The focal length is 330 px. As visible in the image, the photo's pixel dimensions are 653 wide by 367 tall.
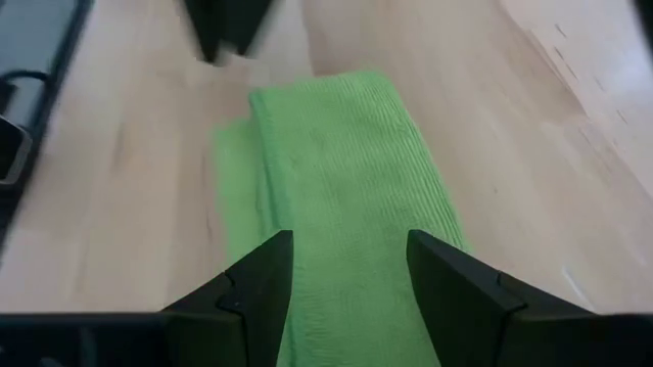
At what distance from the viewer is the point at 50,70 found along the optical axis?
0.266m

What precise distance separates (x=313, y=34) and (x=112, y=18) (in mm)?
192

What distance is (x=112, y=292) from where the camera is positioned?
162 mm

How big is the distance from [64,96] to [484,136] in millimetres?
293

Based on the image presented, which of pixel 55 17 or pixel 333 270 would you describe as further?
pixel 55 17

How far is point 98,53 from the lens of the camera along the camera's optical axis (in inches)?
10.59

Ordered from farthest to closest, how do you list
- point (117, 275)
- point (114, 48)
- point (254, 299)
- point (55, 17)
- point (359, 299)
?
1. point (55, 17)
2. point (114, 48)
3. point (117, 275)
4. point (359, 299)
5. point (254, 299)

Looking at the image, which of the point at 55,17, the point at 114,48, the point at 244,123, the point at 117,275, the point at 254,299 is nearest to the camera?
the point at 254,299

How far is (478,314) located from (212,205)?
0.146m

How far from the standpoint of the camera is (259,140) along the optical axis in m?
0.194

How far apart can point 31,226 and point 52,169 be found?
0.041 metres

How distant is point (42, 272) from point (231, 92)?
0.482 feet

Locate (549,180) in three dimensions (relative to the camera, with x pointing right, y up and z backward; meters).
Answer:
(0.108, 0.001, -0.160)

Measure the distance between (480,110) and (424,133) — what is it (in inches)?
1.39

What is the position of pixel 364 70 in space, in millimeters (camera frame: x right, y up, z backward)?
(25, 74, -216)

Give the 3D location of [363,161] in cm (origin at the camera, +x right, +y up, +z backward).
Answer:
(1.9, 1.2, -17.6)

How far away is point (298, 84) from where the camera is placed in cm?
21.1

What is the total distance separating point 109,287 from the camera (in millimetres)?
163

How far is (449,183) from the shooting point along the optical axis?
0.545ft

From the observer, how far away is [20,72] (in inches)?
9.69

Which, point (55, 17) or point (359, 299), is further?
point (55, 17)

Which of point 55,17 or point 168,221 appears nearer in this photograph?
point 168,221

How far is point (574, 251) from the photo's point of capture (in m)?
0.142
